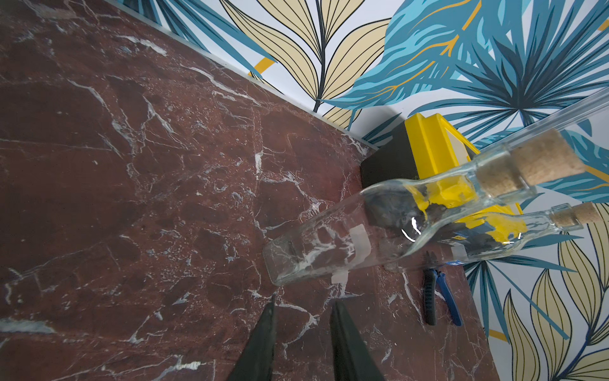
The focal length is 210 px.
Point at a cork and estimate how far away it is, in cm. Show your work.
Location: (544, 160)
Opposite edges: (523, 143), (534, 185)
Apparent size = √((534 − 523)² + (185 − 143)²) = 43 px
Real size ≈ 2.0 cm
Distance = focal length × real size ÷ apparent size = 210 × 2.0 ÷ 43 = 9.8 cm
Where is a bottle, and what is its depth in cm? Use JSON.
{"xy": [381, 224], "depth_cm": 15.3}
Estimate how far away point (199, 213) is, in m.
0.261
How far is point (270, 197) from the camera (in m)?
0.329
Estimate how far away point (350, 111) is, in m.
0.525
